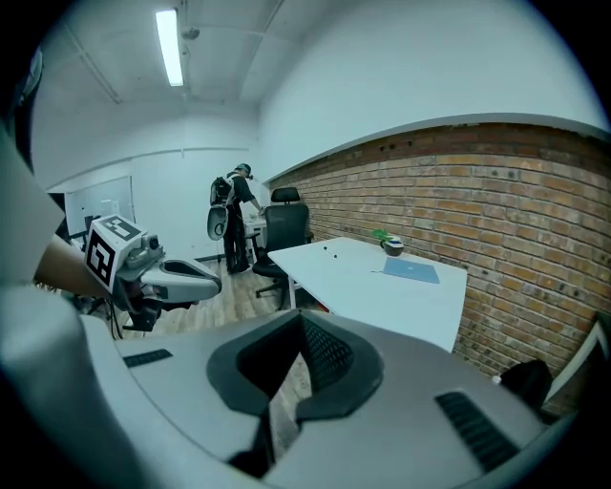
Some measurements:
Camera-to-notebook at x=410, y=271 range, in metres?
0.49 m

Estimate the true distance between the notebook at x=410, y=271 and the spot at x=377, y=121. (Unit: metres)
0.85 m

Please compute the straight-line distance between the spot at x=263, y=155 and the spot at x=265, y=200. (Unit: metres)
0.87 m

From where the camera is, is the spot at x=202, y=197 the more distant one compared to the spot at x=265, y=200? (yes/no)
no

